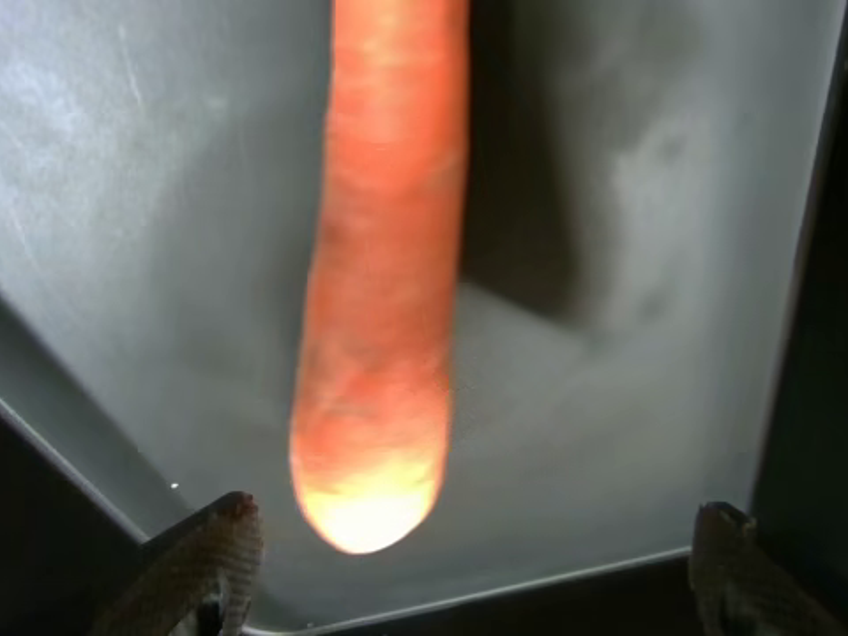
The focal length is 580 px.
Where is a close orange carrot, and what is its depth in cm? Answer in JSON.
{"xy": [368, 426], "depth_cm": 9.1}
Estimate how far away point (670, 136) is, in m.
0.098
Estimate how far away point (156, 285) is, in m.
0.104
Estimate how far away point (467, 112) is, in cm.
8.5
